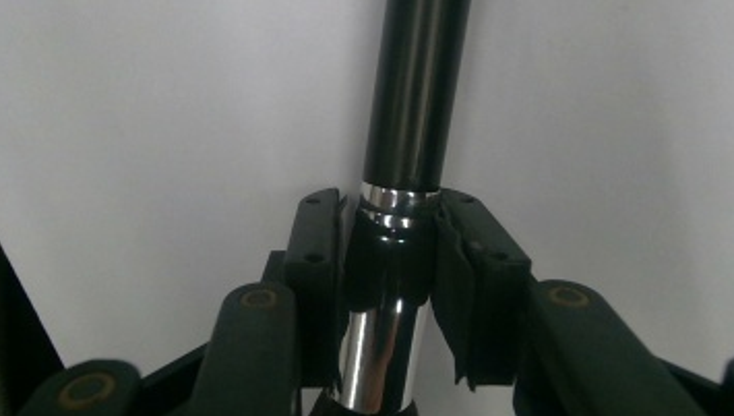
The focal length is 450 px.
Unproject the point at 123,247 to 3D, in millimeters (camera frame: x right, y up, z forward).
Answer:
(-60, -10, 108)

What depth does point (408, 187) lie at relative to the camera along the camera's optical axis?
8.0 cm

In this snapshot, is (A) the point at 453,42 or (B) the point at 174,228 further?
(B) the point at 174,228

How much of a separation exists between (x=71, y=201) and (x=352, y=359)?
3.05 inches

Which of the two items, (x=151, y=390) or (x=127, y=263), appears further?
(x=127, y=263)

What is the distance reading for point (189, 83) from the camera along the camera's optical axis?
3.84 inches

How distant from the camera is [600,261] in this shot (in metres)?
0.11

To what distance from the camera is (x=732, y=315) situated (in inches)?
4.38

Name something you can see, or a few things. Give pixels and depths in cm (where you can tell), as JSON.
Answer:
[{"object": "black shaft", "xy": [420, 71], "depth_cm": 7.5}, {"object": "band", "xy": [385, 199]}]

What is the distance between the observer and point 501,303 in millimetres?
72

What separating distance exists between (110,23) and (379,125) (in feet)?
0.21

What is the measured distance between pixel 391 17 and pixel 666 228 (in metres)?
0.08

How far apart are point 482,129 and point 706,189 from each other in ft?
0.17

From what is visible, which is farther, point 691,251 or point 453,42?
point 691,251

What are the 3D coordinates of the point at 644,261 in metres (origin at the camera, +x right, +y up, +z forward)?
(0.065, -0.012, 0.108)

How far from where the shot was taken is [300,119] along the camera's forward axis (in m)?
0.10

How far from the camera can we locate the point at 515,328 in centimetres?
7.3

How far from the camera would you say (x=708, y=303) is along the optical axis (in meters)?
0.11
